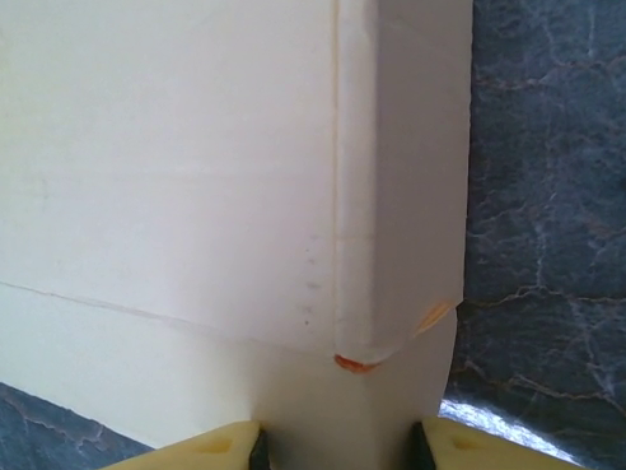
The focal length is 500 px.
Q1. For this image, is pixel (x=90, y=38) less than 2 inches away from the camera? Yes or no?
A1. No.

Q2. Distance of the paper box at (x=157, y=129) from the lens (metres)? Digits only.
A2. 0.089

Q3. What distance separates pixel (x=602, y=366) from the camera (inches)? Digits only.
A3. 3.5

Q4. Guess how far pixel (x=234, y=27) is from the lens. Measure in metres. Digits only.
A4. 0.076

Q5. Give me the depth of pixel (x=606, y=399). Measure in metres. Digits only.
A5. 0.088

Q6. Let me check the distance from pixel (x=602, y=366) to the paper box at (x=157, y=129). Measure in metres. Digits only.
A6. 0.091

